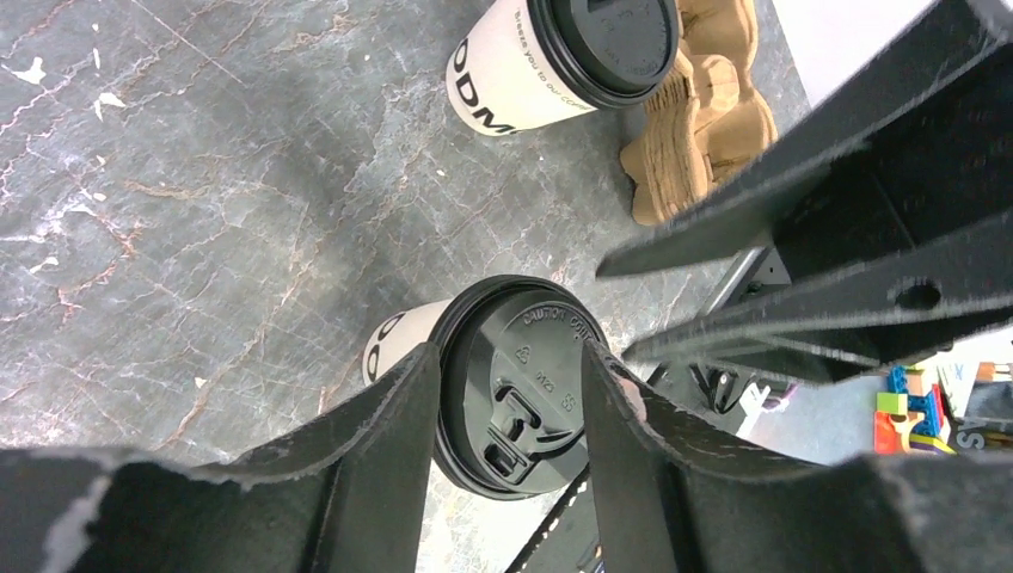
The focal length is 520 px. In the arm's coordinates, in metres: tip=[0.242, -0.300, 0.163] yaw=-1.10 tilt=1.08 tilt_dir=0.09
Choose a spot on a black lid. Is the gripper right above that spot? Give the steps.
Black lid: pixel (620, 32)
Going straight down, the gripper lands at: (346, 343)
Gap right in the image ≈ 0.086 m
Gap up in the image ≈ 0.142 m
Image right, in the arm's axes = (cos(yaw), sin(yaw)) = (cos(-1.10), sin(-1.10)) = (0.454, -0.891)
Image up, in the arm's axes = (-sin(yaw), cos(yaw)) = (0.891, 0.454)
Move = gap right × image right + gap up × image up = 0.086 × (0.454, -0.891) + 0.142 × (0.891, 0.454) = (0.166, -0.012) m
Target = tip + move = (0.242, -0.300) + (0.166, -0.012) = (0.408, -0.312) m
Distance to move = √(0.166² + (-0.012)²) = 0.166 m
Lined up (within 0.02 m)? 0.166 ≥ 0.02, so no
